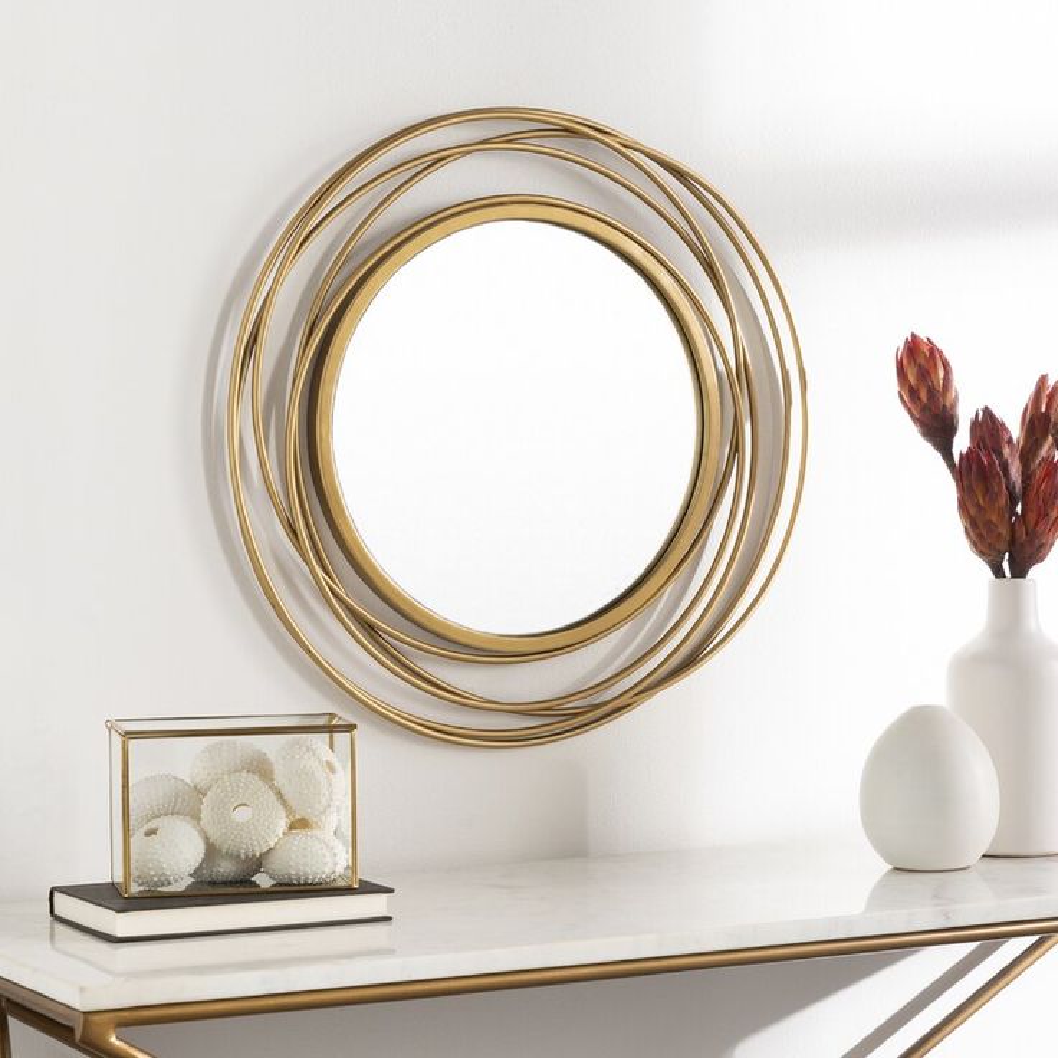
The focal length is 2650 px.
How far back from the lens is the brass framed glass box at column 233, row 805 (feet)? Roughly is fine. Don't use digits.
Seven feet

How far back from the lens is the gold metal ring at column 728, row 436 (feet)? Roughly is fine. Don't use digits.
Nine feet

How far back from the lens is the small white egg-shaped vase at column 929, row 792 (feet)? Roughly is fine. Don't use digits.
Eight feet

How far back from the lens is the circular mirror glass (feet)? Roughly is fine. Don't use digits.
Eight feet

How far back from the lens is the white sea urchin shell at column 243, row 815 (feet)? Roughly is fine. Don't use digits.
Seven feet

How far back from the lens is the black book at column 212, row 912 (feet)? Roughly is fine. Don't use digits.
Seven feet

